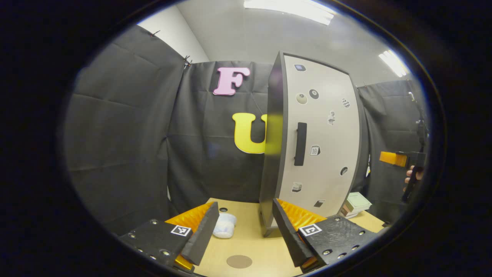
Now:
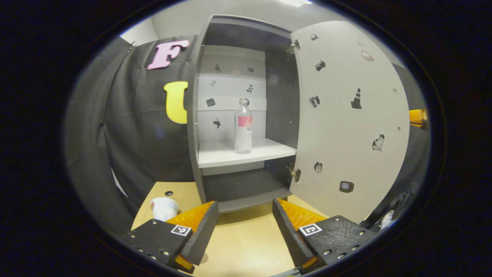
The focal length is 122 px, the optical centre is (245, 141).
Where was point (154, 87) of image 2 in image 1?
[222, 114]
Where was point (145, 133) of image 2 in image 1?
[210, 155]
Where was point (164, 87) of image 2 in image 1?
[233, 117]
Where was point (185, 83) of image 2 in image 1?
[252, 115]
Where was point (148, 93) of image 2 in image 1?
[216, 119]
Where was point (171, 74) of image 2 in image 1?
[238, 104]
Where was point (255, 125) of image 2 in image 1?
hidden
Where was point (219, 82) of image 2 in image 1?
hidden
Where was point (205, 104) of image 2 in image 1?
hidden
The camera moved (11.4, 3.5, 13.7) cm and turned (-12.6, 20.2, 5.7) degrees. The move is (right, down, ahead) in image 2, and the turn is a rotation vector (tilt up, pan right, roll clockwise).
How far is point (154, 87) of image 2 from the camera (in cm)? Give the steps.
In image 1: (222, 114)
Lens distortion: too large to triangulate
Depth by eye: about 57.2 cm
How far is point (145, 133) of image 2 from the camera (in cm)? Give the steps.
In image 1: (210, 155)
Lens distortion: too large to triangulate
Depth by eye: about 59.7 cm
